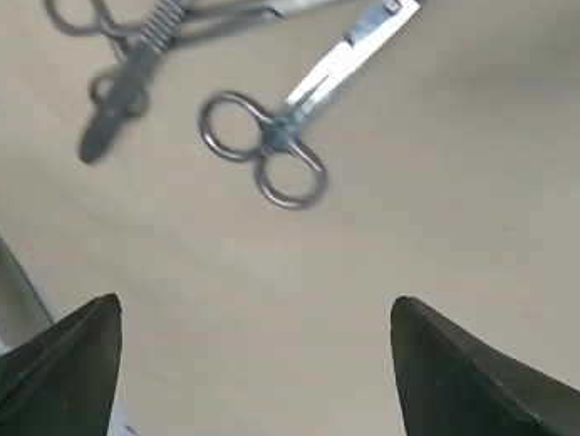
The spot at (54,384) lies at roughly 0.101 m from the camera.
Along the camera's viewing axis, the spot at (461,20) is 0.185 m out.
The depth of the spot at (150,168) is 0.267 m.
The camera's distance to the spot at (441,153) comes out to 0.212 m.
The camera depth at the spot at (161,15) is 0.220 m.
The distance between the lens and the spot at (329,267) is 0.262 m.
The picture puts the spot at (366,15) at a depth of 0.195 m.
